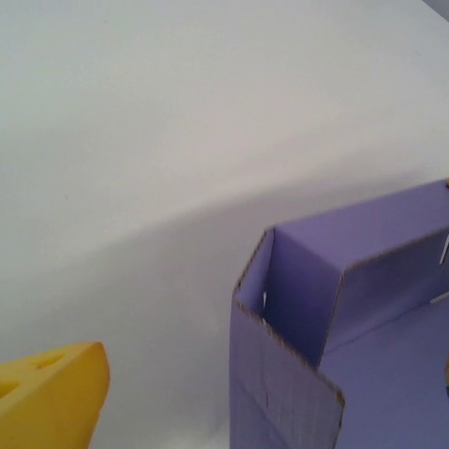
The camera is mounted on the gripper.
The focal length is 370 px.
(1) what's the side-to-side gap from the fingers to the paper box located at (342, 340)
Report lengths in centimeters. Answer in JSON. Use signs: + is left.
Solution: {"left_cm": -4.1}
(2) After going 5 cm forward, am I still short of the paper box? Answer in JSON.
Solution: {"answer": true}
